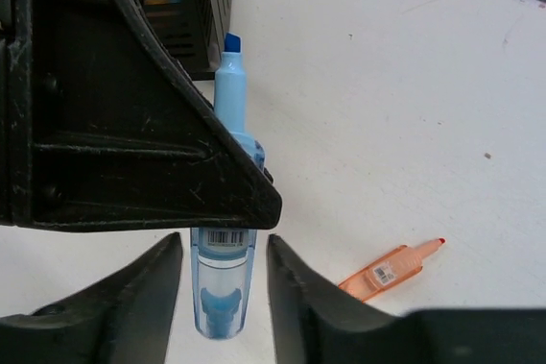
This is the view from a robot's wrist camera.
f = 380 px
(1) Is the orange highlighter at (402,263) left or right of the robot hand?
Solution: Confirmed: right.
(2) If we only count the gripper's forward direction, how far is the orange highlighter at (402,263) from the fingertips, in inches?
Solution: About 3.2 in, forward only.
